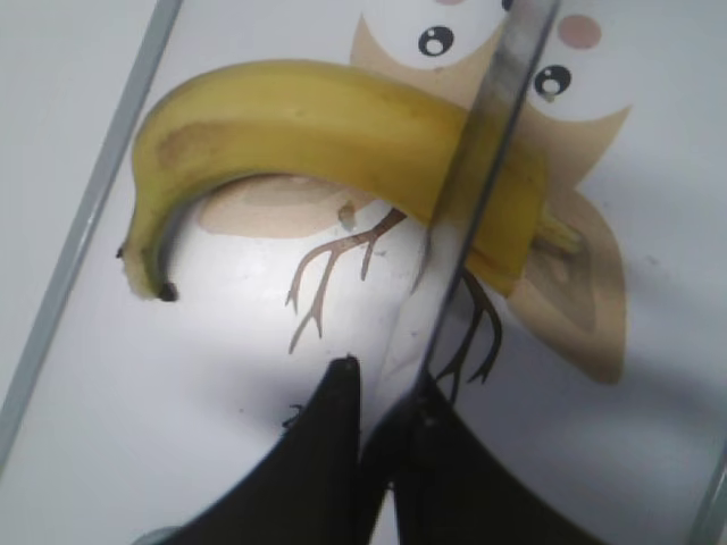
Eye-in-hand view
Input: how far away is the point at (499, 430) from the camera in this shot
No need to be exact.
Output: Roughly 18 cm
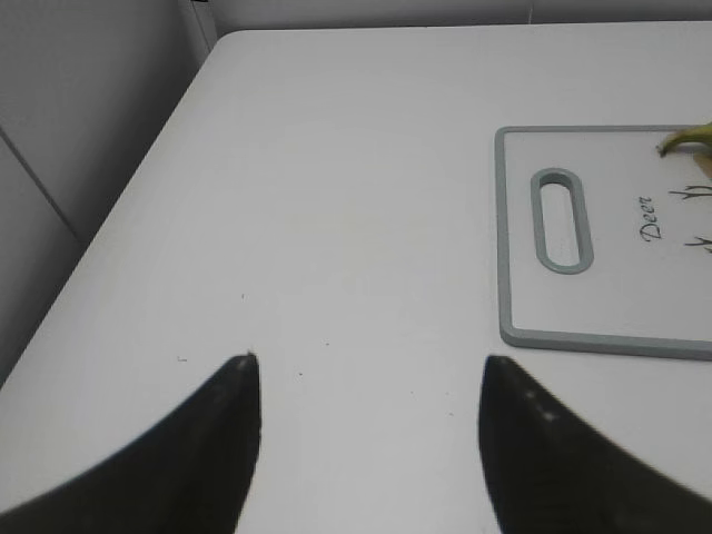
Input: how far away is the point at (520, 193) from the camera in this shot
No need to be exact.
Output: Roughly 46 cm
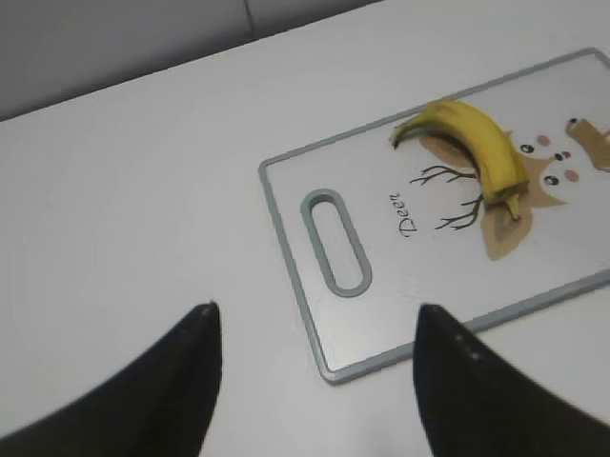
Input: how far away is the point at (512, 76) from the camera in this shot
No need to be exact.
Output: Roughly 48 cm
